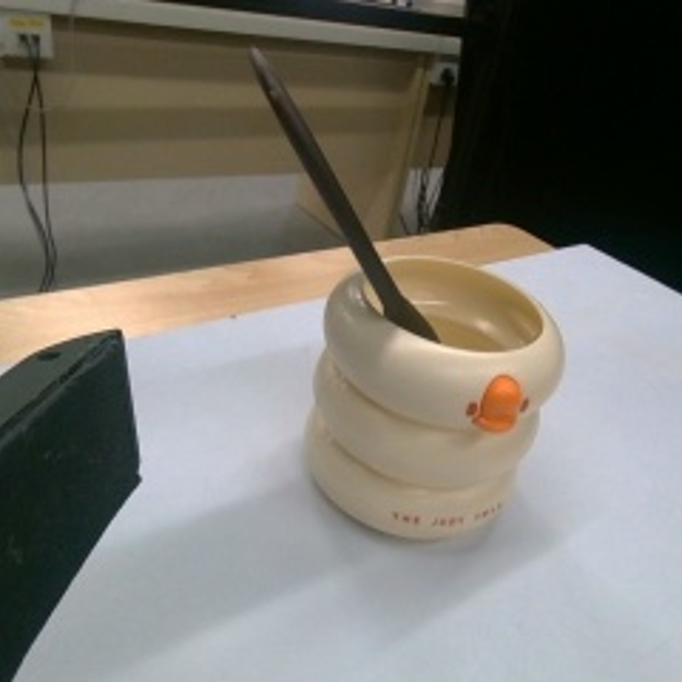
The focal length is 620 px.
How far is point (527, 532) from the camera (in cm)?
28.9
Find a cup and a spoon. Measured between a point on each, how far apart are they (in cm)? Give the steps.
Cup: at (424, 416), depth ≈ 23.1 cm
Spoon: at (399, 308), depth ≈ 23.0 cm
Difference in the image plane ≈ 4.2 cm
Depth difference = 23.1 − 23.0 = 0.1 cm
Total distance = √(difference in the image plane² + depth difference²) = √(4.2² + 0.1²) = 4.2 cm
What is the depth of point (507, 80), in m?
1.401
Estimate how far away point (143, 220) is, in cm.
205.3
